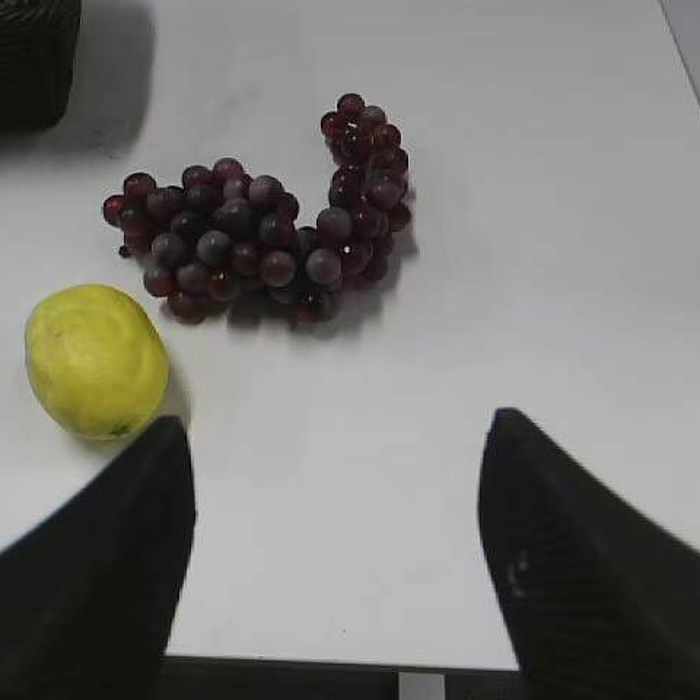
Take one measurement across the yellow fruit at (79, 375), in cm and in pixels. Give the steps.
Real span ≈ 6.0 cm
Endpoints: (38, 401), (155, 330)
Apparent span = √((155 - 38)² + (401 - 330)²) = 137 px
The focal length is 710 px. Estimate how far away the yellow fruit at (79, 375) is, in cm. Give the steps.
Distance = focal length · real span / apparent span = 710 · 6.0 / 137 = 31.1 cm
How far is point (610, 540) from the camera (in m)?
0.081
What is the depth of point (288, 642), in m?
0.303
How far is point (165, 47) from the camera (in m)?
0.542
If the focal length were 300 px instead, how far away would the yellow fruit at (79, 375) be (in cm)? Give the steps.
Distance = focal length · real span / apparent span = 300 · 6.0 / 137 = 13.1 cm
